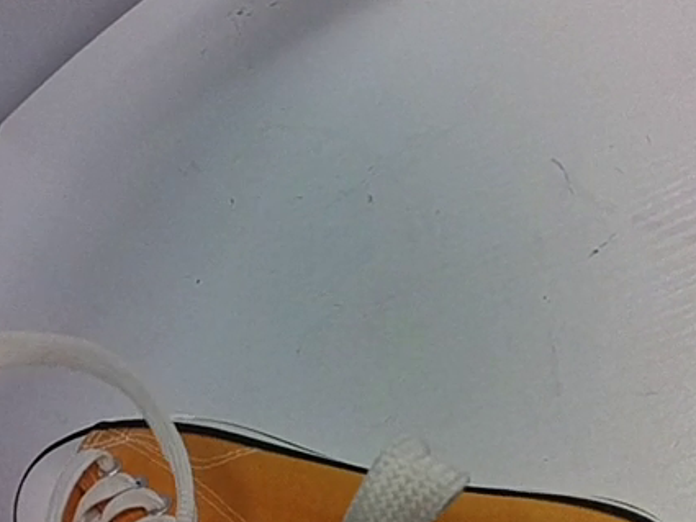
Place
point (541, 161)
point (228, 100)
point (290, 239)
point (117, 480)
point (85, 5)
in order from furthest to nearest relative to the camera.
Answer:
1. point (85, 5)
2. point (228, 100)
3. point (290, 239)
4. point (541, 161)
5. point (117, 480)

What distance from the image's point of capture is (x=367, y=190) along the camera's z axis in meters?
0.220

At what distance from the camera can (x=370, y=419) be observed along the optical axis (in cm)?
17.6

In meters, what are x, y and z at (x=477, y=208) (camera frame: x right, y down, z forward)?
(0.045, -0.018, 0.190)

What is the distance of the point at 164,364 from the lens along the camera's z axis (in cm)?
24.0

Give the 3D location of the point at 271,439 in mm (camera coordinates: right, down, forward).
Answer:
(-28, 64, 193)

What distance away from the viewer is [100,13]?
0.538m

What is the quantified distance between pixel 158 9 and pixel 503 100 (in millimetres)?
378

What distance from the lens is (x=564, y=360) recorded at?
152mm

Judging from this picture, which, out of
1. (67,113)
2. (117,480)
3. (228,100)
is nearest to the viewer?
(117,480)

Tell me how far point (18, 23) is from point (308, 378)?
58.6cm

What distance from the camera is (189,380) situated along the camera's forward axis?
0.747ft

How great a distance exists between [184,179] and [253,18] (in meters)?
0.125

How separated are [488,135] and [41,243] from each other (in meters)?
0.325

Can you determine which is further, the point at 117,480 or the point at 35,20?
the point at 35,20

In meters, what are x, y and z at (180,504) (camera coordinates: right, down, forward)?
(-0.049, 0.071, 0.147)

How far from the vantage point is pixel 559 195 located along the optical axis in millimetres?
175

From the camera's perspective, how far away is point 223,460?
15.7 centimetres

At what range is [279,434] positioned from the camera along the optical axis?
0.631 feet

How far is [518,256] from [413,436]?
6.6 centimetres

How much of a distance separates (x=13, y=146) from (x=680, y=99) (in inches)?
23.43

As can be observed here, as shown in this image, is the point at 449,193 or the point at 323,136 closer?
the point at 449,193

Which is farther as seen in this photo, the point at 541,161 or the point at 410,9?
the point at 410,9
